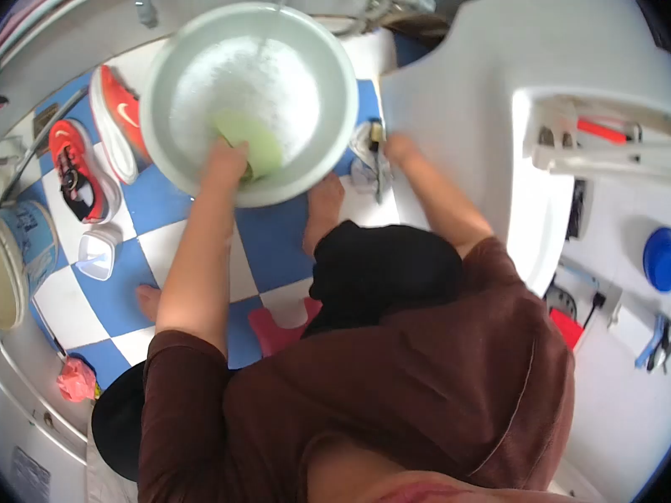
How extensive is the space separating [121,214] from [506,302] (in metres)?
0.694

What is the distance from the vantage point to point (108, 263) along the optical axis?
38.3cm

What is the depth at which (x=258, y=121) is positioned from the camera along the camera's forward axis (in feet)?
1.529

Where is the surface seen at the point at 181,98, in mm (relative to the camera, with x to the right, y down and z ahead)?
(-296, -298, 369)

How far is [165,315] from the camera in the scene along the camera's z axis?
252mm

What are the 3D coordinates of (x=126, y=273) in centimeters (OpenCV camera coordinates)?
(-51.3, 5.7, 48.2)

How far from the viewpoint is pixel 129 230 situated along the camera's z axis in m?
0.457

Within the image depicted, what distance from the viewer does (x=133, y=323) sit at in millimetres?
544

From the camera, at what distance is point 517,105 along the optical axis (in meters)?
0.259

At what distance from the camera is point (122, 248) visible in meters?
0.459

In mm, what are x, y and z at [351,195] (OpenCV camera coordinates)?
(41, -143, 651)

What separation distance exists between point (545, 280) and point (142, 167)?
102.7 centimetres

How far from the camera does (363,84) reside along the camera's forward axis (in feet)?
1.849

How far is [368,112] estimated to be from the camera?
0.605 metres

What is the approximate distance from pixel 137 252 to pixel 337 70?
59.8 centimetres
